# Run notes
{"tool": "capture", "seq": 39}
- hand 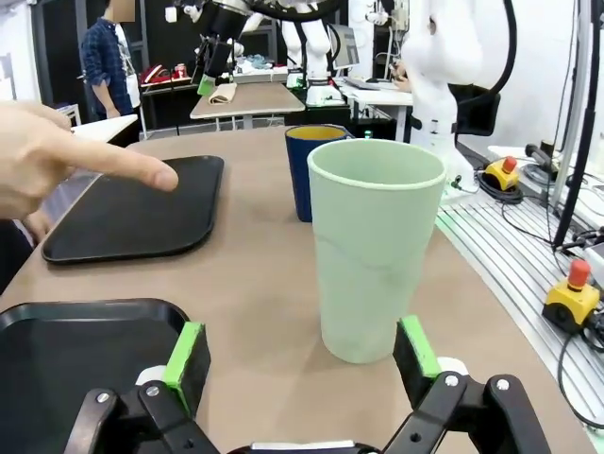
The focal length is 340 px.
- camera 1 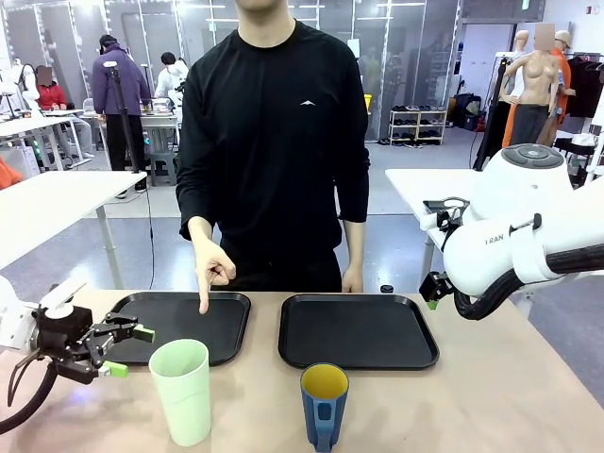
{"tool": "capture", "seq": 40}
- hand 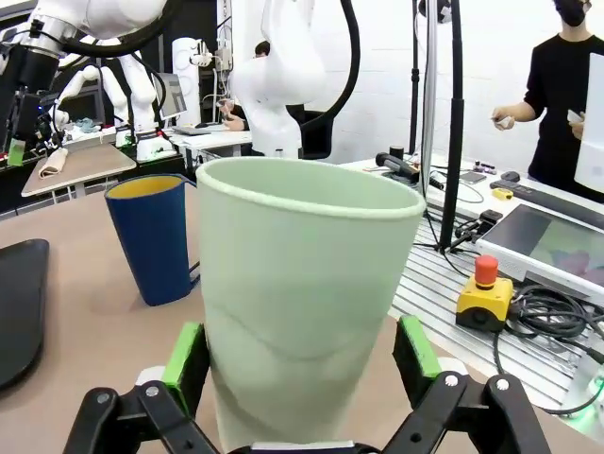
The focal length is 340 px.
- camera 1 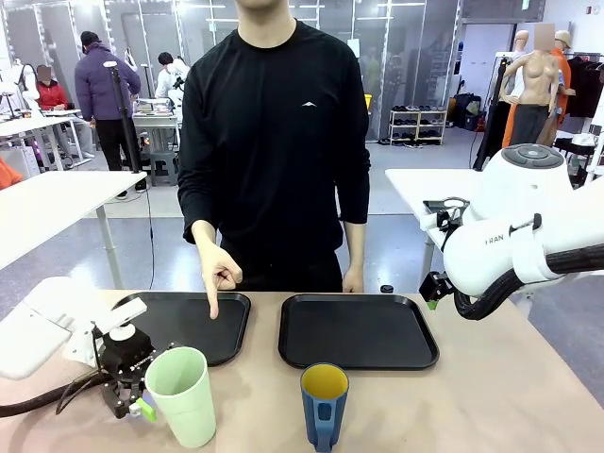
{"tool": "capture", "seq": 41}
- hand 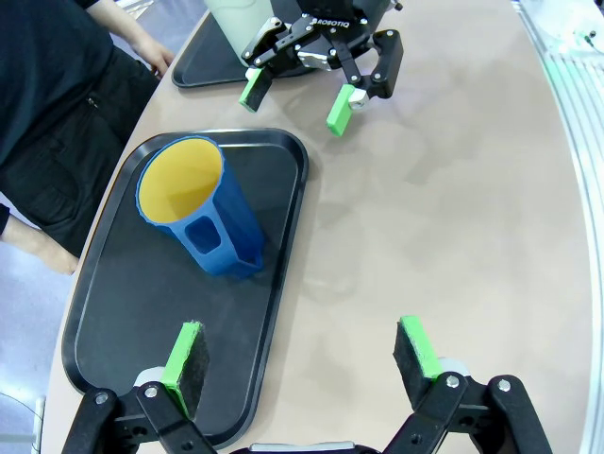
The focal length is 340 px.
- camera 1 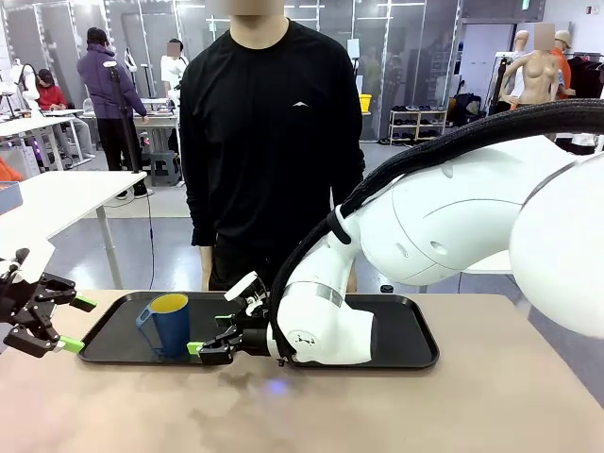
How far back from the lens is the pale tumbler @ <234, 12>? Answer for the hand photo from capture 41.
363 millimeters.
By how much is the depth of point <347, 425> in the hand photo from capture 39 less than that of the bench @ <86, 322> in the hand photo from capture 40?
71 millimeters.
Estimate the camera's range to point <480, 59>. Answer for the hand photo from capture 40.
1987 millimeters.
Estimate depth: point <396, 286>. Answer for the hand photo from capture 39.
216 millimeters.
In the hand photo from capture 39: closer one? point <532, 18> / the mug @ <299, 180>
The mug @ <299, 180>.
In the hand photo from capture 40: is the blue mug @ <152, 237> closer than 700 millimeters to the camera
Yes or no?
Yes.
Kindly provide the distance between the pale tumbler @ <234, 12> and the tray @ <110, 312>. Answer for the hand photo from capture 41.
395 millimeters.
